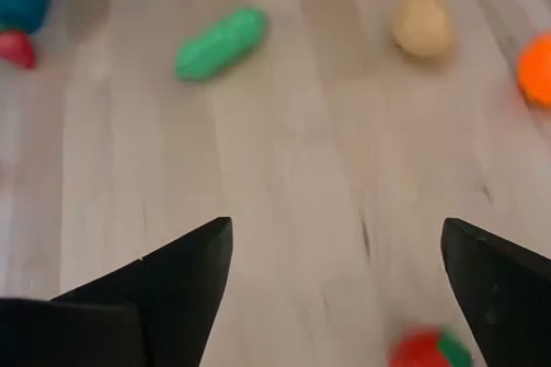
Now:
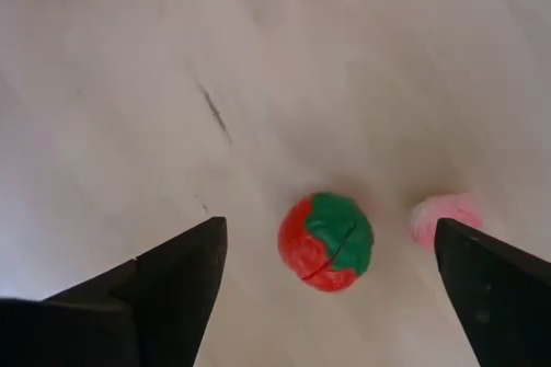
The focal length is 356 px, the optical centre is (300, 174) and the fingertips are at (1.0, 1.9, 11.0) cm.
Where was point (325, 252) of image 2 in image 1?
out of view
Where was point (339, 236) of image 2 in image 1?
[458, 365]
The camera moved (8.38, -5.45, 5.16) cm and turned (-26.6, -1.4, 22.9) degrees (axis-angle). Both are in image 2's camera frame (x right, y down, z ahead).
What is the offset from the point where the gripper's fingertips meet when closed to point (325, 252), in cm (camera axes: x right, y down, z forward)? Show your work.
Match in image 1: out of view, so can't triangulate
Depth ≈ 14.7 cm
Right of the camera = (x - centre x) · depth / focal length = (325 - 300) · 14.7 / 356 = 1.0 cm
Down from the camera = (y - centre y) · depth / focal length = (252 - 174) · 14.7 / 356 = 3.2 cm
Offset = (right, down, depth) - fingertips = (1.0, 3.2, 14.7) - (1.0, 1.9, 11.0) = (0.0, 1.3, 3.7) cm
Between the fingers? no
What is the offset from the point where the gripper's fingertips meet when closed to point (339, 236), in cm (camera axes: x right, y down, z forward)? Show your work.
Match in image 1: (458, 365)
Lens distortion: small
With the camera's turn undone = (458, 365) rotated by (26.6, 1.4, -22.9) degrees = (481, 119)
Disparity in x = 481 - 339 = 142 px
Pixels from centre = 481 - 300 = 181 px
Depth = (focal length · move right - pixels from centre · move ahead) / disparity = (356 · 8.38 - 181 · 5.16) / 142 = (2983.28 - 933.96) / 142 = 2049.32 / 142 = 14.4 cm
Right of the camera = (x - centre x) · depth / focal length = (339 - 300) · 14.4 / 356 = 1.6 cm
Down from the camera = (y - centre y) · depth / focal length = (236 - 174) · 14.4 / 356 = 2.5 cm
Offset = (right, down, depth) - fingertips = (1.6, 2.5, 14.4) - (1.0, 1.9, 11.0) = (0.6, 0.6, 3.4) cm
Between the fingers? no
